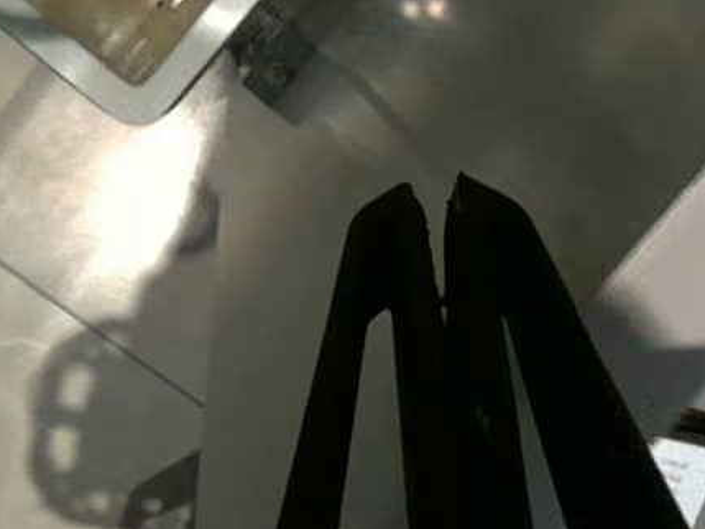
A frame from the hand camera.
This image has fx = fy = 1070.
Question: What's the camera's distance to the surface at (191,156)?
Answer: 87.2cm

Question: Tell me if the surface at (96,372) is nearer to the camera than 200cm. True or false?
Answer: true

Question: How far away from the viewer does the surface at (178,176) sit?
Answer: 87.5cm

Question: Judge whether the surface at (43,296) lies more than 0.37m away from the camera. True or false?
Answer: true

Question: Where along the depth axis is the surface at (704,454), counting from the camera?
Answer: 71.5cm

